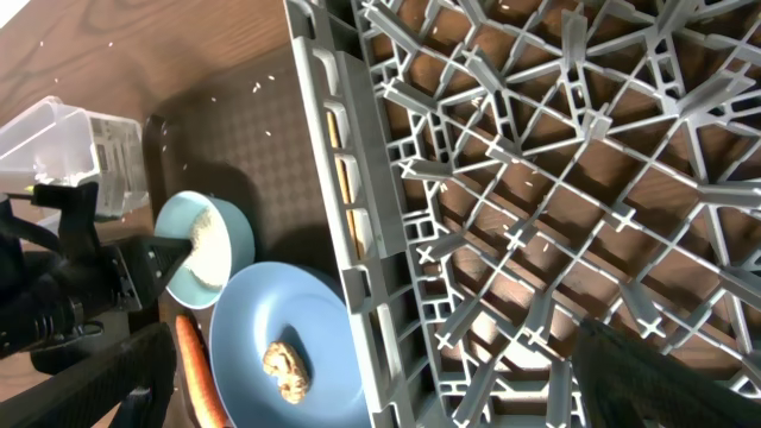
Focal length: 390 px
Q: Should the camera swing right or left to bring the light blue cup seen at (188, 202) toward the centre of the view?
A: Left
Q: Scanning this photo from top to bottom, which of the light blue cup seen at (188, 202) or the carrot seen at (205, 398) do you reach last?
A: The carrot
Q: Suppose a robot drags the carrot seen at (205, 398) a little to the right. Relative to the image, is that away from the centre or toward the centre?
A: Toward the centre
